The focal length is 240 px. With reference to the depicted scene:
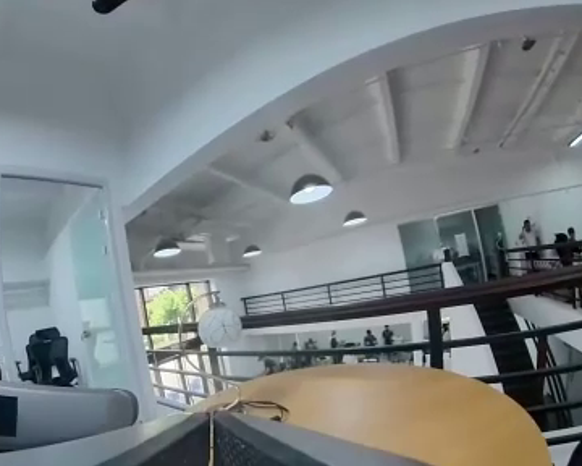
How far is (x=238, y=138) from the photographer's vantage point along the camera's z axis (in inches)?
65.28

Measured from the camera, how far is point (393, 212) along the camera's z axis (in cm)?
619.2

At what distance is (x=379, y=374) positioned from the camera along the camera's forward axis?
852 mm

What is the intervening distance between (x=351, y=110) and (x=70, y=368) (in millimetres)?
5795

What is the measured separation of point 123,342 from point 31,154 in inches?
69.53

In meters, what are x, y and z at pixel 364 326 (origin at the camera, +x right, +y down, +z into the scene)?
(1.913, 2.202, 5.960)

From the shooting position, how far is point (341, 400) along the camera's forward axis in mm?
679

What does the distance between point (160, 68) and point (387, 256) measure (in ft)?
19.830

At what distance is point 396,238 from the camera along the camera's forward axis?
6394 mm

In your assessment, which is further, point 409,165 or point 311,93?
point 409,165

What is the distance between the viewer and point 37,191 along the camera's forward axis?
1.367 m

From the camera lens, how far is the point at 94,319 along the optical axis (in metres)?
1.782

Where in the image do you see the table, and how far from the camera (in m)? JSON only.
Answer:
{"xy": [421, 424], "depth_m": 0.489}

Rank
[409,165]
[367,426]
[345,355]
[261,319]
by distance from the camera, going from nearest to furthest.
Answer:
[367,426]
[345,355]
[261,319]
[409,165]

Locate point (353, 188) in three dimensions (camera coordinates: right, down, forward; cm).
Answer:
(156.0, -111.8, 649.1)

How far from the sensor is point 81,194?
5.702 ft

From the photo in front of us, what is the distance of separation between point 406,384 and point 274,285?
20.916ft

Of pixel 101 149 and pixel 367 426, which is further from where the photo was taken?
pixel 101 149
